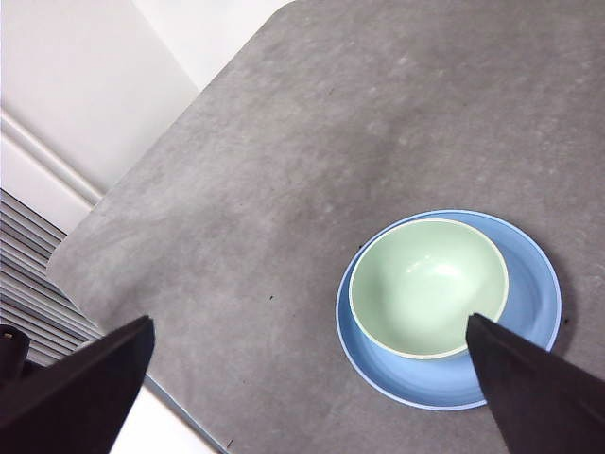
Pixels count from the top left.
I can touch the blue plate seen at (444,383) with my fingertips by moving 11.5 centimeters right, 18.7 centimeters down and 18.9 centimeters forward.
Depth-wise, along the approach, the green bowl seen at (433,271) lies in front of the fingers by 28.0 centimeters.
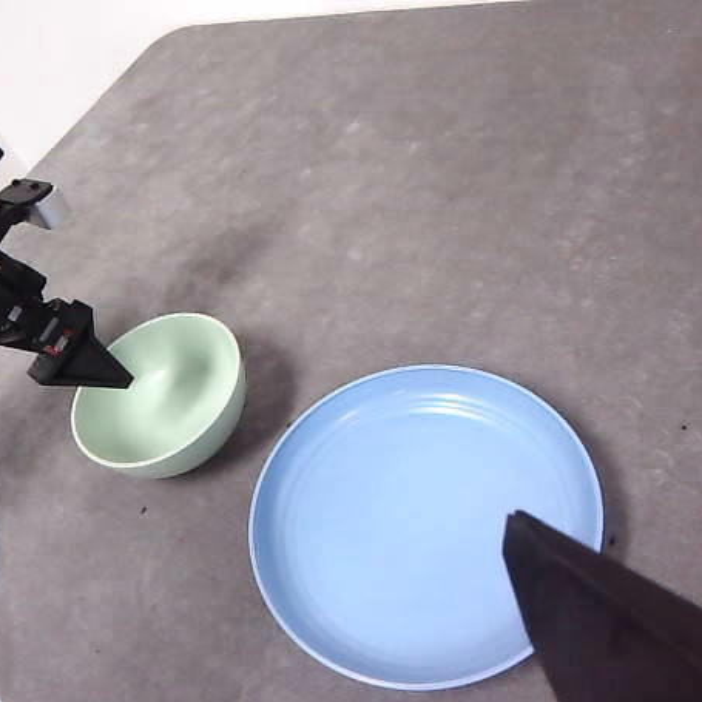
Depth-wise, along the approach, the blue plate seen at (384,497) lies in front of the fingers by 26.7 centimeters.
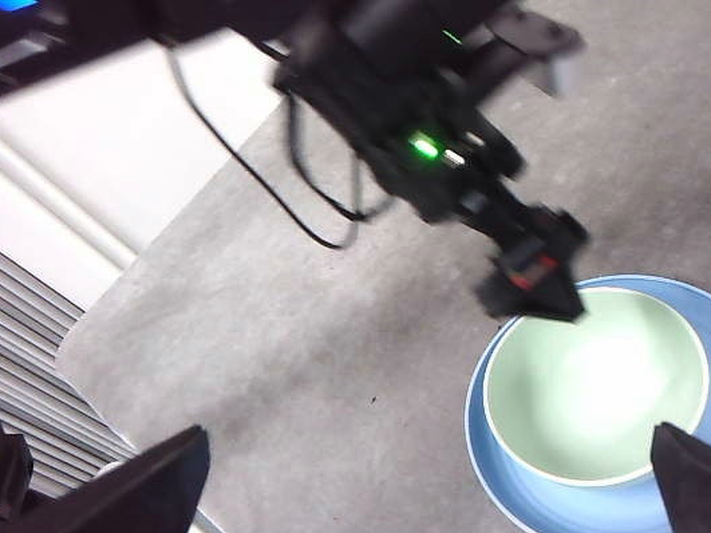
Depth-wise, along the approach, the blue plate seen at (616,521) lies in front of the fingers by 18.9 centimeters.
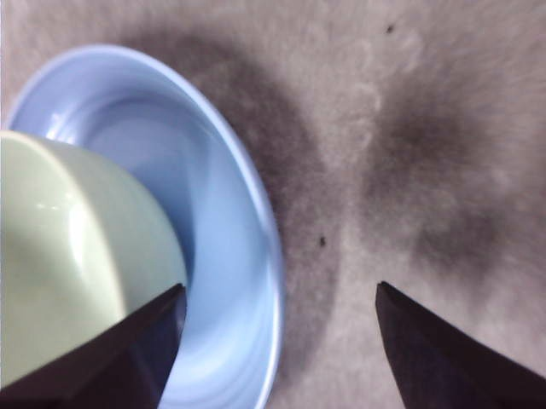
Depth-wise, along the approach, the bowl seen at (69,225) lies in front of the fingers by 8.5 centimeters.
